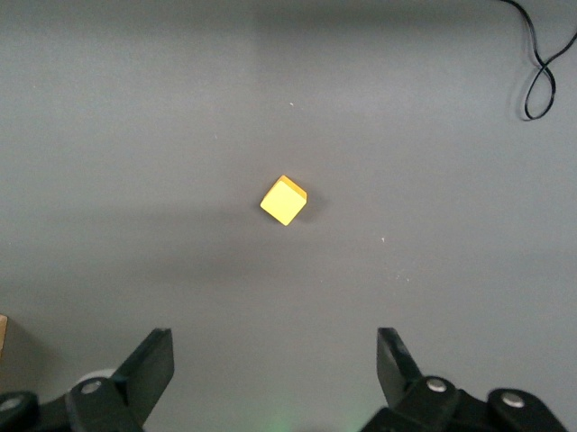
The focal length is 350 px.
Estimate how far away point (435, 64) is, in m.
0.50
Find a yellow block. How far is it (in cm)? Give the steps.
Location: (285, 198)
Edge pixels: (272, 215), (297, 185)
Size in the image = √((297 − 272)² + (215 − 185)²) = 39 px
Real size ≈ 5.7 cm
Distance from the camera = focal length × real size ÷ size in the image = 350 × 5.7 ÷ 39 = 51.2 cm
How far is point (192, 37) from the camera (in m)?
0.50
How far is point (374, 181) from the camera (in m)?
0.55
